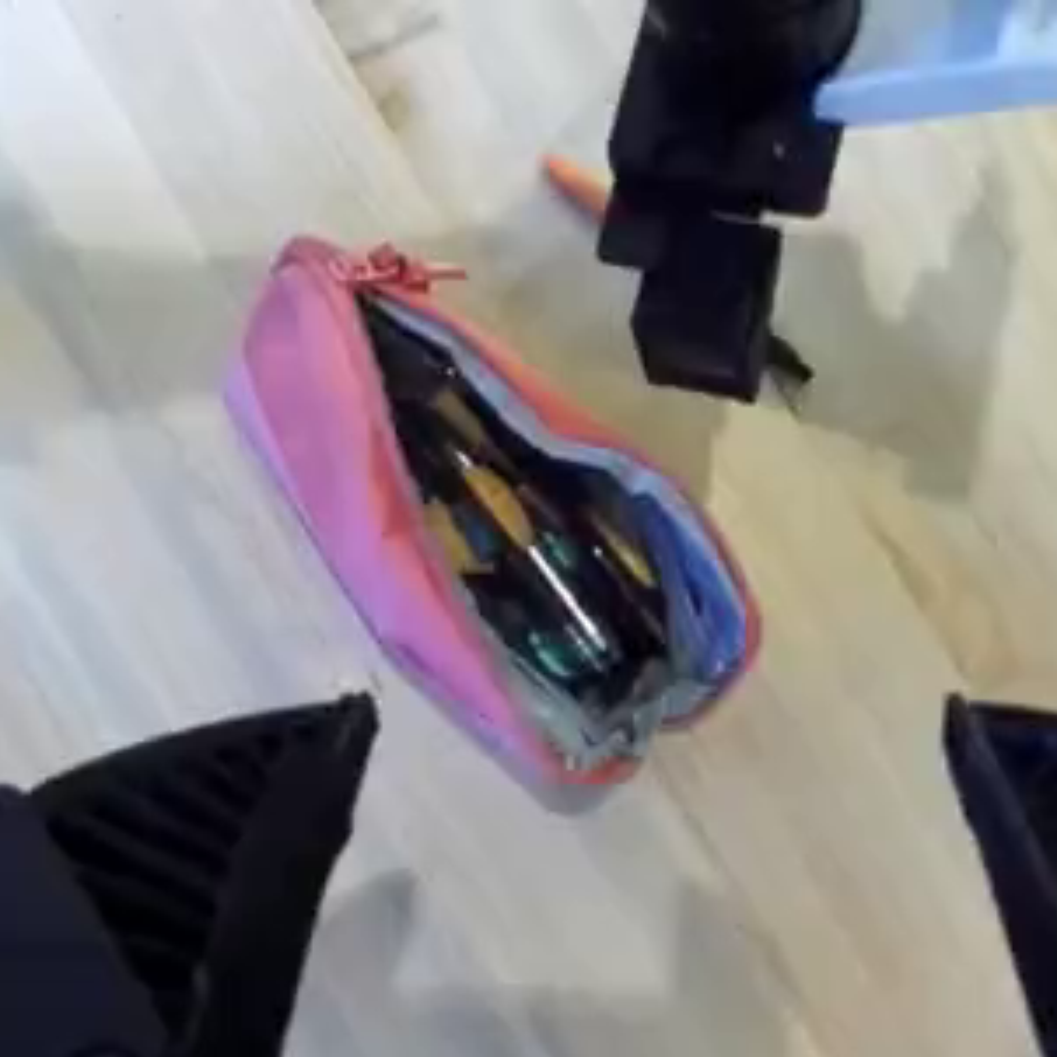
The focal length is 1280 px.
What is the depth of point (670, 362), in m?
0.40
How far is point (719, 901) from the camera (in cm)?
50.6
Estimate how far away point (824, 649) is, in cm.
53.5
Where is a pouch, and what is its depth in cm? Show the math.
Pixel: (337, 442)
Endpoints: (259, 296), (685, 722)
Apparent span = √((685 - 259)² + (722 - 296)²) = 602 px
True span ≈ 21.8 cm
Depth = focal length · true span / apparent span = 1280 · 21.8 / 602 = 46.4 cm
